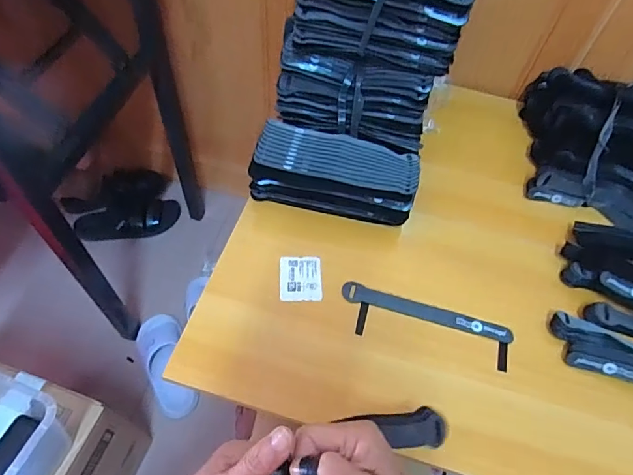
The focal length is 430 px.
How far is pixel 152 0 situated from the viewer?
0.73 metres

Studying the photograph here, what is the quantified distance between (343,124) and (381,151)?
80mm

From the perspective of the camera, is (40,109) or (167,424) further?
(167,424)

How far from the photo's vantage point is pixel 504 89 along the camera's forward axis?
737mm

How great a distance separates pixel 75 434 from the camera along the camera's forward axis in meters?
0.61

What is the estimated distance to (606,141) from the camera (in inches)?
22.60

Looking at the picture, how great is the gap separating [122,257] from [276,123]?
0.70m

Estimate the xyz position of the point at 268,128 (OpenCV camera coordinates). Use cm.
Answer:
(-6.0, -13.8, 54.7)

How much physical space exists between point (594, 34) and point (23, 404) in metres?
0.98

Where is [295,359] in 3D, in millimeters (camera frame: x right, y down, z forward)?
(-23, 132, 471)

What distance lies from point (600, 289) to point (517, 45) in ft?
1.32

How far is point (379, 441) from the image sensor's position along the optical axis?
0.27 meters

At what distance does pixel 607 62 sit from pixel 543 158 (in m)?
0.19

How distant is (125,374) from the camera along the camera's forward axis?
3.005 ft

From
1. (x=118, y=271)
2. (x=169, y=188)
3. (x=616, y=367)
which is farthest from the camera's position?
(x=169, y=188)

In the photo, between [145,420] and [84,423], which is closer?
[84,423]

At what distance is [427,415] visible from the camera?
14.86 inches

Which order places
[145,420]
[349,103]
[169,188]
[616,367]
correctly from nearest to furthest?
[616,367], [349,103], [145,420], [169,188]

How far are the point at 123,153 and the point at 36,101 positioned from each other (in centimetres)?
60.0

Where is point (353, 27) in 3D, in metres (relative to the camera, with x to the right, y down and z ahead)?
(0.045, -0.259, 0.533)

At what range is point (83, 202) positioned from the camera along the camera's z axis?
1.16 metres

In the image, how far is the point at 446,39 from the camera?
52.1cm

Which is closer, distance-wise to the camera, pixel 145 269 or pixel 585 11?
pixel 585 11
